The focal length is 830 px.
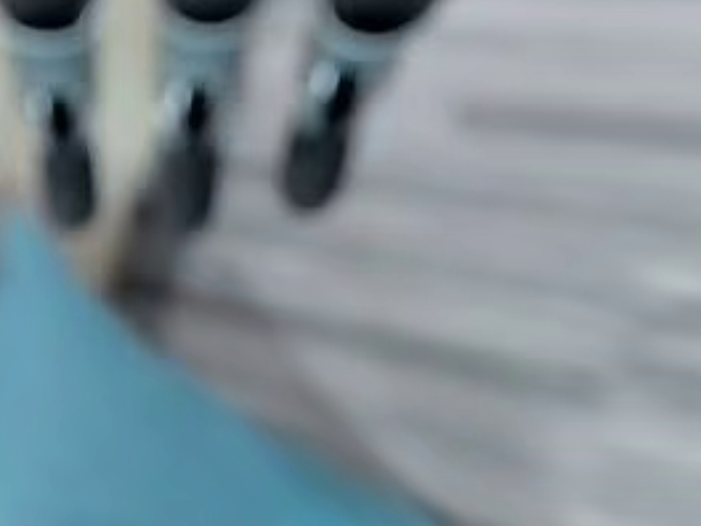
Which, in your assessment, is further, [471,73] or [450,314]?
[471,73]

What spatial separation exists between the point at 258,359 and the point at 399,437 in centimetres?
11.7

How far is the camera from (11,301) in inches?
15.49

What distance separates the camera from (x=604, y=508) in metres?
0.496

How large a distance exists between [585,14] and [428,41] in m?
0.105

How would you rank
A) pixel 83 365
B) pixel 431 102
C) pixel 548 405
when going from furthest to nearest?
pixel 431 102 → pixel 548 405 → pixel 83 365

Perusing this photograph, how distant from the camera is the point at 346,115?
13.0 cm

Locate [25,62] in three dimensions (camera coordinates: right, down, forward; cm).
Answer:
(-4.8, -3.0, 12.1)

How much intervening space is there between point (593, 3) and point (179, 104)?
57.6 centimetres

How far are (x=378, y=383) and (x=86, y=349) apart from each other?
8.96 inches

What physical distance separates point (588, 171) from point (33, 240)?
0.361m

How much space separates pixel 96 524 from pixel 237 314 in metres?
0.259

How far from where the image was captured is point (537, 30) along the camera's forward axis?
66.4cm

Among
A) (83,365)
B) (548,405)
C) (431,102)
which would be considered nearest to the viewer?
(83,365)

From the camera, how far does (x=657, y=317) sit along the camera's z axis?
54.1cm

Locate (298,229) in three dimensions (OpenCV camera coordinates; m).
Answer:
(-0.039, -0.025, 0.643)

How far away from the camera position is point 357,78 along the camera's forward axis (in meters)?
0.124

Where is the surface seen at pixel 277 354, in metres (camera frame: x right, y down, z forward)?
(-0.051, 0.065, 0.599)

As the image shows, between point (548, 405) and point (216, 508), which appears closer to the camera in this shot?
point (216, 508)

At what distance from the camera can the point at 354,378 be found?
574 millimetres

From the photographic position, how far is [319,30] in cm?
11.6

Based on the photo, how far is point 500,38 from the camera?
26.36 inches
